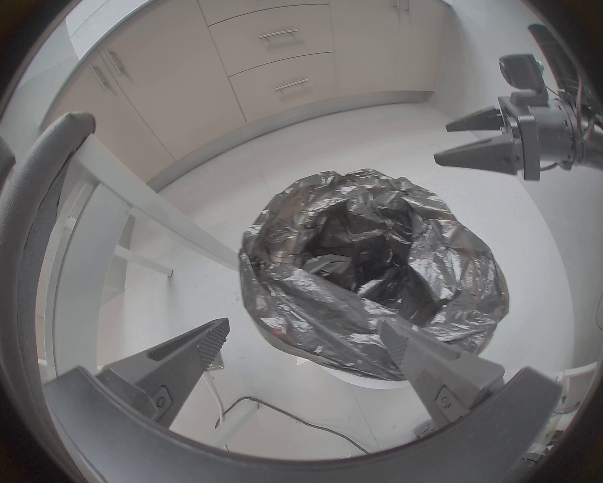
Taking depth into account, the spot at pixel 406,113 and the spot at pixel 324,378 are 127.2 cm apart.
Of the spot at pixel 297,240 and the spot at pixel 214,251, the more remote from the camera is the spot at pixel 214,251.
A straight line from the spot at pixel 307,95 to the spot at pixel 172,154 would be 67.5 cm long.
